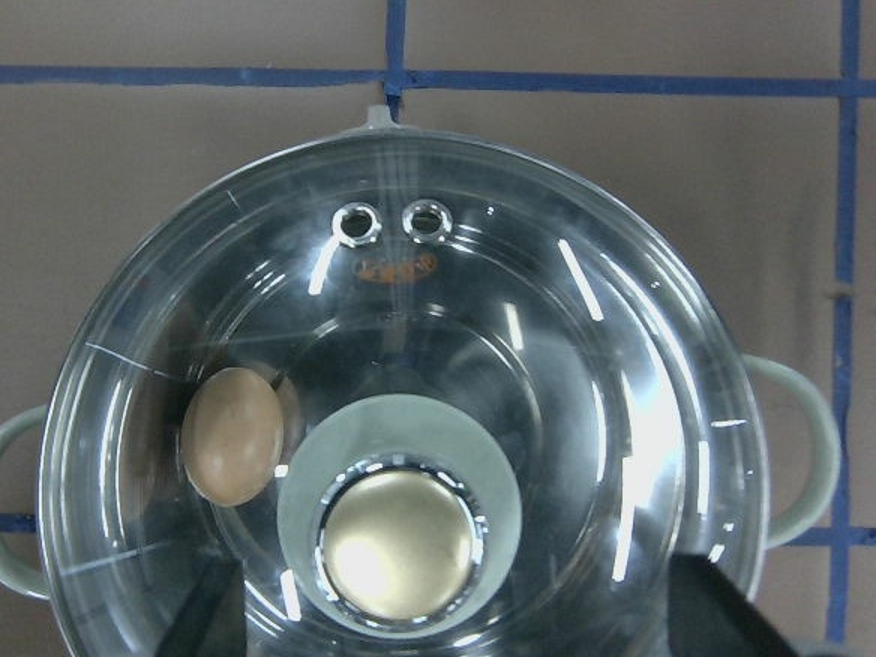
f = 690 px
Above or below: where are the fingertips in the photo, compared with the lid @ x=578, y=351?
below
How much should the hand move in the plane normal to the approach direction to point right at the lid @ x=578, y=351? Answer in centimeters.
right: 6.1, up: 3.4
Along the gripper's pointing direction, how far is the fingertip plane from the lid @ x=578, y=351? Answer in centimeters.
13.1
